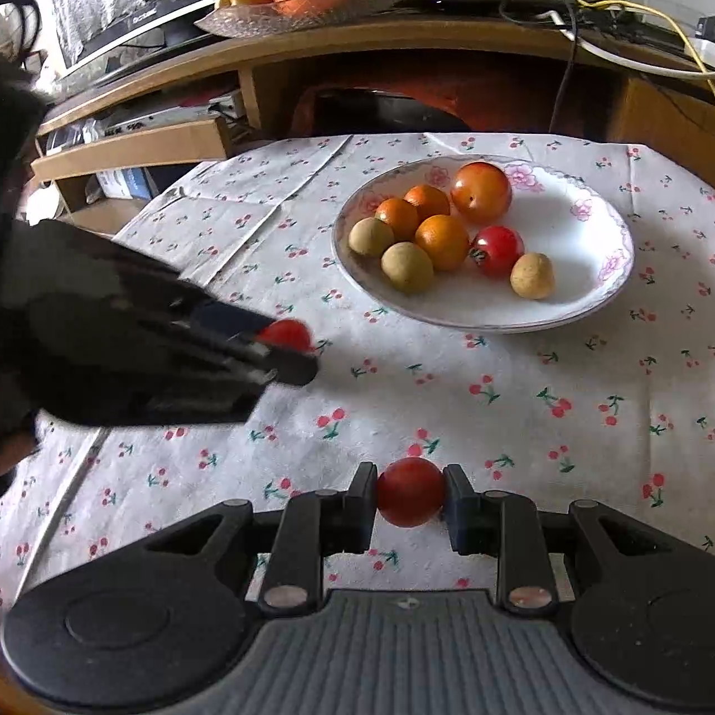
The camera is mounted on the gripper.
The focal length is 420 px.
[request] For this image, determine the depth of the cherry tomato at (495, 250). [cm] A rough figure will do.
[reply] Around 21 cm.
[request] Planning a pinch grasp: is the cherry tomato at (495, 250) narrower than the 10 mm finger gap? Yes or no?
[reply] no
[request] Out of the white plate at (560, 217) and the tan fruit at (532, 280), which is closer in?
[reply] The tan fruit is closer.
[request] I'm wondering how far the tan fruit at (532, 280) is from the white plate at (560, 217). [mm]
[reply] It's about 88 mm.
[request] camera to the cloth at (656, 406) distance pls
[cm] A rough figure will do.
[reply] Roughly 18 cm from the viewpoint.
